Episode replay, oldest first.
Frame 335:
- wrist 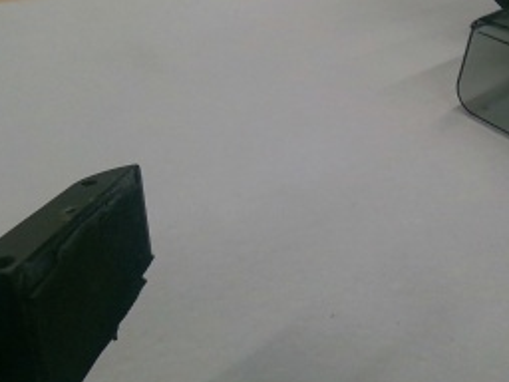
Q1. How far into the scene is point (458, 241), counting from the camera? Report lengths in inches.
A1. 6.3in

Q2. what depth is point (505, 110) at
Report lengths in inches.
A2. 8.1in

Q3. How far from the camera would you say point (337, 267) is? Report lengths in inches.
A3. 6.1in

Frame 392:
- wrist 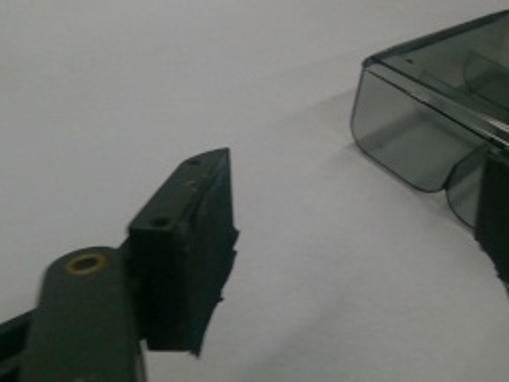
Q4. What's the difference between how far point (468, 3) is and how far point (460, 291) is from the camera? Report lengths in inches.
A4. 10.6in

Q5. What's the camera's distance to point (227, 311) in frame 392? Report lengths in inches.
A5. 6.0in

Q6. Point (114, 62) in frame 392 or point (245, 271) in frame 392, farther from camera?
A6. point (114, 62) in frame 392

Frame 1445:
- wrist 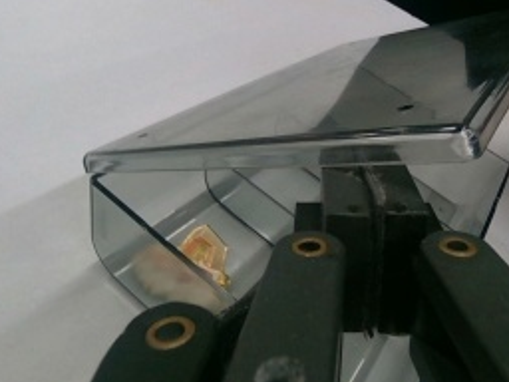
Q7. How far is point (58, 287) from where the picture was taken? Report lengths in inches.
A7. 6.6in

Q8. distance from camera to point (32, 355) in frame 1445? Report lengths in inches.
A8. 5.9in

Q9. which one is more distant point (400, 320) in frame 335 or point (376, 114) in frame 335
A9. point (376, 114) in frame 335

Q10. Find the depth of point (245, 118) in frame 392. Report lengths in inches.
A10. 9.4in

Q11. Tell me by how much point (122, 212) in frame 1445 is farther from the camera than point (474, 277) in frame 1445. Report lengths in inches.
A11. 3.2in

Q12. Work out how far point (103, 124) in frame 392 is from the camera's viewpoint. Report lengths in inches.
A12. 8.9in

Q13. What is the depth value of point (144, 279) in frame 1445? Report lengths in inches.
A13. 6.6in

